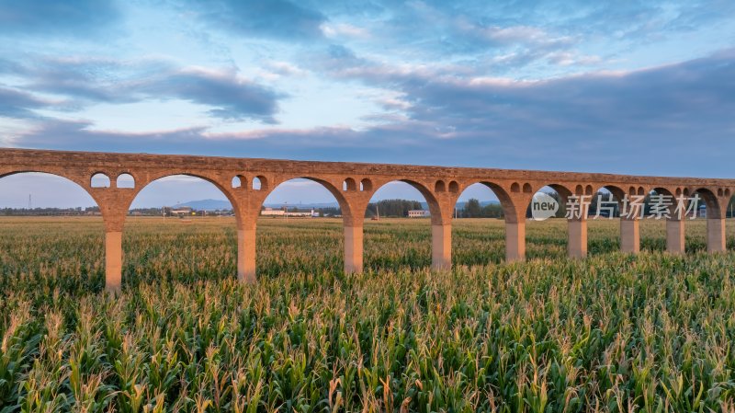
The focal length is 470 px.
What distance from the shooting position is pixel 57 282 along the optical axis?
49.1 ft

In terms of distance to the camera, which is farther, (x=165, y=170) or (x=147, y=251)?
(x=147, y=251)

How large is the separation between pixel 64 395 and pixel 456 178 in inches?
584

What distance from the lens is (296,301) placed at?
10.1 meters

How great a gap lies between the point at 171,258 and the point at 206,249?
15.1 feet

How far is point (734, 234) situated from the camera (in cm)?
3778

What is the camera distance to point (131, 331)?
760cm

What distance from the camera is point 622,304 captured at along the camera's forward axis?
29.3 feet

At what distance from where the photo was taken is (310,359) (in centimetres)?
640

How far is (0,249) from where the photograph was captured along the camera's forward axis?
25.2 m

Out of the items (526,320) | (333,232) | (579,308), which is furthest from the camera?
(333,232)

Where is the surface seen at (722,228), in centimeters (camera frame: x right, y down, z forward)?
(1961, 122, 2595)

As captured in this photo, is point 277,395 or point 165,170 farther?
point 165,170

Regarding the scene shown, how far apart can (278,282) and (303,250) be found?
42.5ft

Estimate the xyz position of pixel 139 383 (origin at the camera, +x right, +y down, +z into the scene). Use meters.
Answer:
(-2.90, 2.24, 5.97)

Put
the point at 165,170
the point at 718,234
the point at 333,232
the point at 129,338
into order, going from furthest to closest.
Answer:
the point at 333,232, the point at 718,234, the point at 165,170, the point at 129,338

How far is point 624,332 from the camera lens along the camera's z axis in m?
7.18

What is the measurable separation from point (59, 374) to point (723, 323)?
9.47 m

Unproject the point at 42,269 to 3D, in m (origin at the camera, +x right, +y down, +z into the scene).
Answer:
(-11.12, 2.14, 16.09)

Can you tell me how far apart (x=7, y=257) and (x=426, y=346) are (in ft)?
75.1

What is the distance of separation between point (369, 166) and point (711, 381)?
1198 cm

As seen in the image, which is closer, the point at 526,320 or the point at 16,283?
the point at 526,320

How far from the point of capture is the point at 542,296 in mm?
9609
